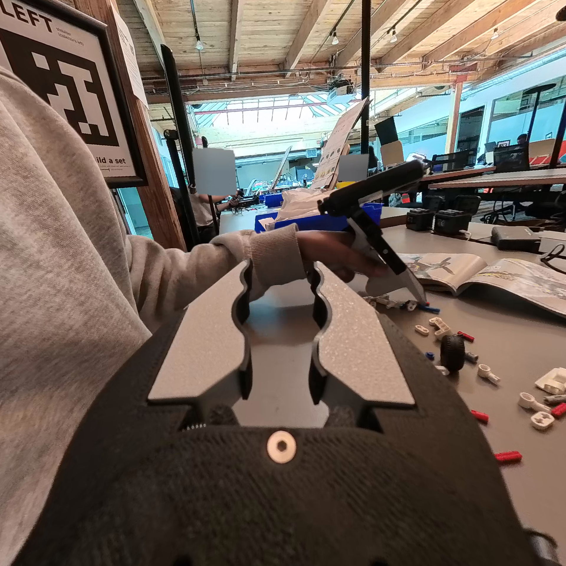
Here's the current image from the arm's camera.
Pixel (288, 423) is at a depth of 7.4 inches.
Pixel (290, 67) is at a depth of 195.8 inches.
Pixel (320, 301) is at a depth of 4.1 inches.
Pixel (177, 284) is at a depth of 12.6 inches.
